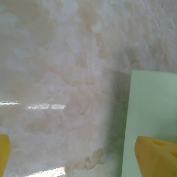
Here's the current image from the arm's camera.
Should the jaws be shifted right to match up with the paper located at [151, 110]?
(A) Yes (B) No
A
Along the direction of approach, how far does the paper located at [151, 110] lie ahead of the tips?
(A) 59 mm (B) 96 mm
B
